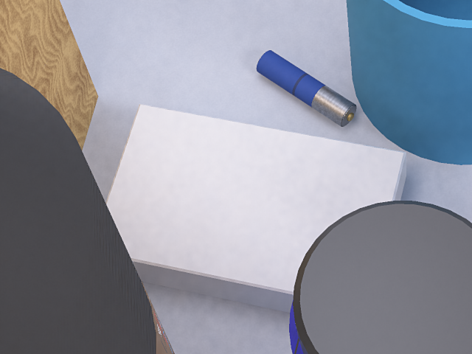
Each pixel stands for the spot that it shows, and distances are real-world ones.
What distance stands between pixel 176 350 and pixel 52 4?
13.6 cm

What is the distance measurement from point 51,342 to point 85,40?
32.5 cm

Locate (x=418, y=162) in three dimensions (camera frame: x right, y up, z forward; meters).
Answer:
(0.072, 0.006, 0.535)

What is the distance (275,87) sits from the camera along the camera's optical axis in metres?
0.558

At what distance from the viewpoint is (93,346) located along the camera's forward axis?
290 millimetres

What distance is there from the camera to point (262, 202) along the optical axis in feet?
1.678

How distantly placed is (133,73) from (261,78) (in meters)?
0.054

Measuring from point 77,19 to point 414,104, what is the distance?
16.2 centimetres

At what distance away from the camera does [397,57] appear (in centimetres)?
48.1

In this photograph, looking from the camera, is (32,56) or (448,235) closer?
(448,235)

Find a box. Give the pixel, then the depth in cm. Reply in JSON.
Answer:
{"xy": [237, 200], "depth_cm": 51.3}

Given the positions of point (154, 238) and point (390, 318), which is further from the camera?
point (154, 238)

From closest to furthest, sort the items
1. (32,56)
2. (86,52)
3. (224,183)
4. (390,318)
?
(390,318) → (32,56) → (224,183) → (86,52)

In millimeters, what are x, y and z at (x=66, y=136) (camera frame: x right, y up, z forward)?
(-35, 8, 284)

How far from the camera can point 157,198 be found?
51.7cm

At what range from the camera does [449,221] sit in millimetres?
358

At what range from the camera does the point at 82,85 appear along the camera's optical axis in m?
0.543

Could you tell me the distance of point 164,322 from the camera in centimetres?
51.7
